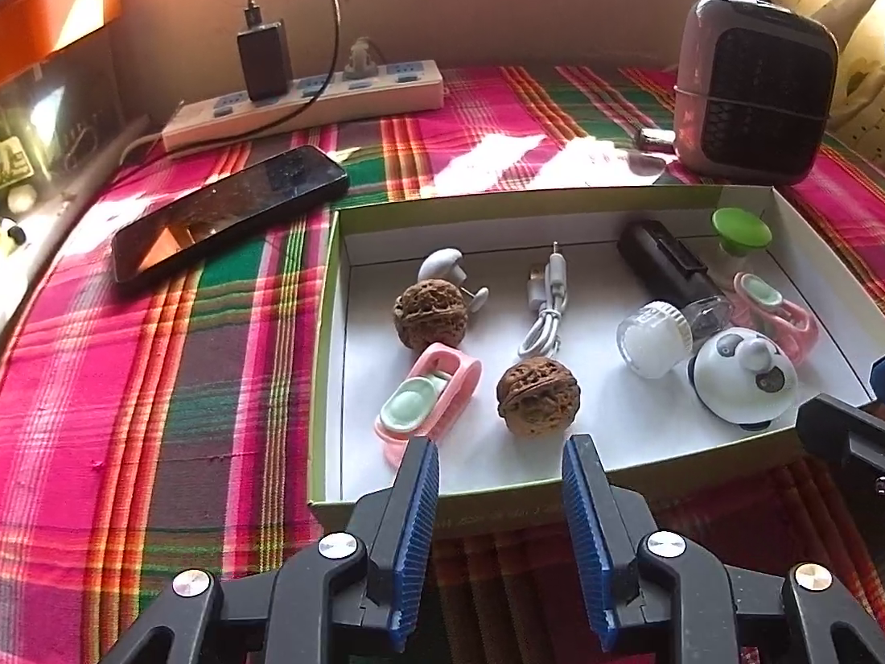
How far into the scene is the walnut seen at (536, 393), counting from the camera? (in inches) Format: JSON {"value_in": 6.5}
The plaid cloth or the phone seen at (294, 182): which one is nearer the camera? Format: JSON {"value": "plaid cloth"}
Any idea how wide the walnut seen at (536, 393) is? (in inches) Format: JSON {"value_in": 1.2}
